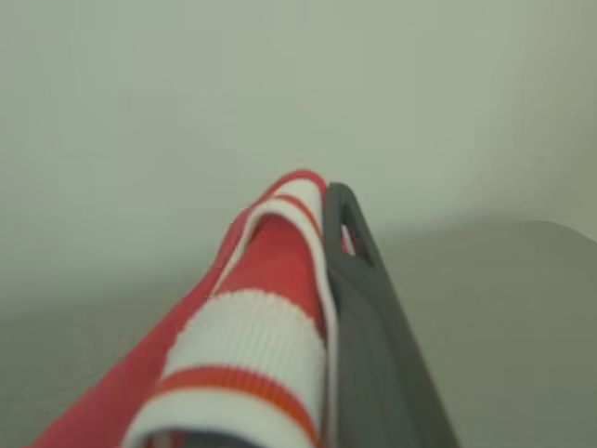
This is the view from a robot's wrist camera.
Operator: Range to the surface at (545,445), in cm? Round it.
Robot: 34 cm
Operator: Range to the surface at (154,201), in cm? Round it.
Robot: 42 cm
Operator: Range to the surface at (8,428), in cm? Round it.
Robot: 29 cm
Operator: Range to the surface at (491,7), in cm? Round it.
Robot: 44 cm
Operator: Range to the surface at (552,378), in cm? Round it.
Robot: 39 cm
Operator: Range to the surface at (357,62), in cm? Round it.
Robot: 42 cm
